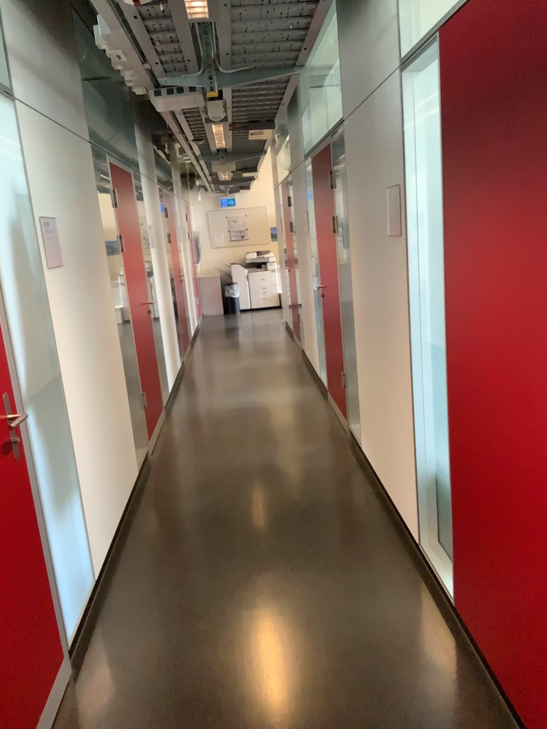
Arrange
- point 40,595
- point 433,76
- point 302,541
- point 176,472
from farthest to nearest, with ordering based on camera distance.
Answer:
point 176,472, point 302,541, point 433,76, point 40,595

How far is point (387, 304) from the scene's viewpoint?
308 centimetres

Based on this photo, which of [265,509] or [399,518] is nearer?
[399,518]

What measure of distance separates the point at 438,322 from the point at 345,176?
1364 millimetres

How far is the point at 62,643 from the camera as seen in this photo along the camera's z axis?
2260 millimetres

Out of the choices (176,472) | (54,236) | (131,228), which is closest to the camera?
(54,236)

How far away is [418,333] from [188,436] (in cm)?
278

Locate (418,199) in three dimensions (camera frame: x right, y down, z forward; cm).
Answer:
(60, -64, 248)

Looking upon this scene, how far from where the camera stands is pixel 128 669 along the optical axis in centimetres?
230

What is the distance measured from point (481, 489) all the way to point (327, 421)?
9.92 ft

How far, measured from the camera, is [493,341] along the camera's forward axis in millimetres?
1747

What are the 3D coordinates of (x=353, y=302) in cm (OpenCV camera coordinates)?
(49, -33, 368)

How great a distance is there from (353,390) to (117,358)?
1542mm

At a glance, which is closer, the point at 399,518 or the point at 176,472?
the point at 399,518

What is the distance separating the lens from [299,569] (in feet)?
9.34

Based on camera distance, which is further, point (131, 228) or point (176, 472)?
point (131, 228)

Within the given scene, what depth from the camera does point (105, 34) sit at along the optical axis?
2320mm

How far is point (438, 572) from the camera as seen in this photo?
8.15 ft

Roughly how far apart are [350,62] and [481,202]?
4.97 feet

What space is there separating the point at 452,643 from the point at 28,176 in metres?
2.36

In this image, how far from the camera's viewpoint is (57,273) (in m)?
2.67

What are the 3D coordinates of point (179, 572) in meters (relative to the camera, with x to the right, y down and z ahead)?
(-0.44, 1.03, 2.91)

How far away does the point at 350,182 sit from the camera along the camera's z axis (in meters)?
3.27
